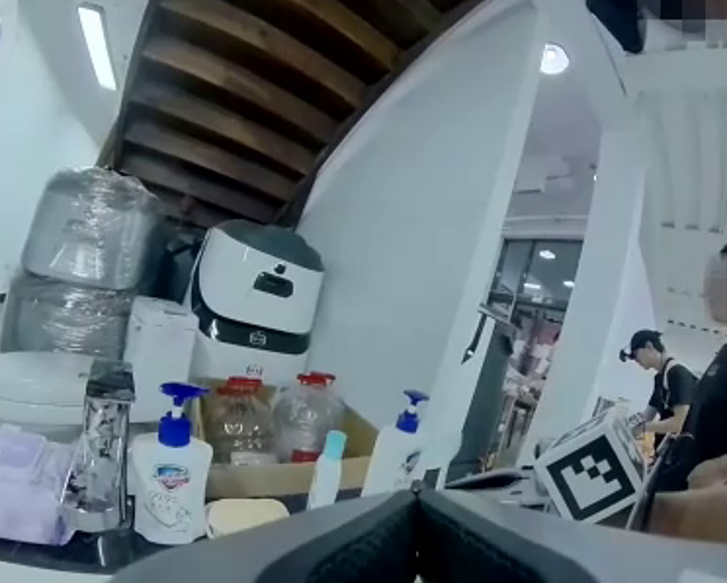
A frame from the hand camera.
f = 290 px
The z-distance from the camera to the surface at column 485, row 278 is 87.0cm.
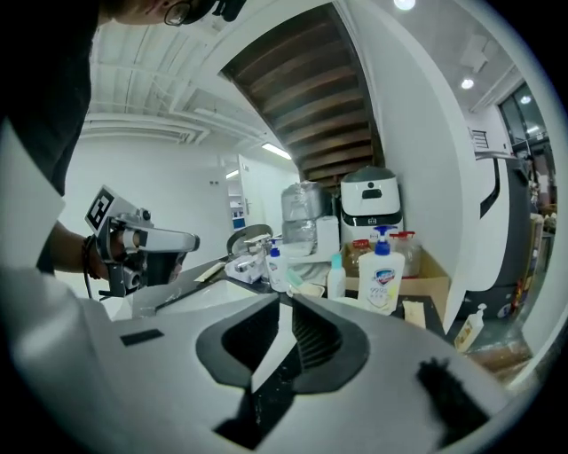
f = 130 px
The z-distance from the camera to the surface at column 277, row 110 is 137.5cm.
